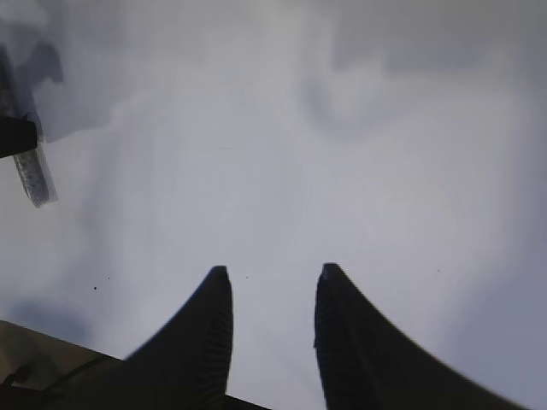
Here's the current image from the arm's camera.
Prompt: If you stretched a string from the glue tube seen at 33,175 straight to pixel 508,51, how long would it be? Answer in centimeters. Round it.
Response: The vector from the glue tube seen at 33,175 to pixel 508,51 has a length of 35 centimeters.

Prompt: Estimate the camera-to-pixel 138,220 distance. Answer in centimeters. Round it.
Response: From where the picture was taken, pixel 138,220 is about 34 centimeters away.

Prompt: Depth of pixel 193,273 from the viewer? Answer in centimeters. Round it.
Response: The depth of pixel 193,273 is 33 centimeters.

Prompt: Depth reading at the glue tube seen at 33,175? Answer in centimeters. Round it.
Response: Along the camera's viewing axis, the glue tube seen at 33,175 is 35 centimeters out.

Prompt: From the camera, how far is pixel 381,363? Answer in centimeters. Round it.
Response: From the lens, pixel 381,363 is about 7 centimeters away.

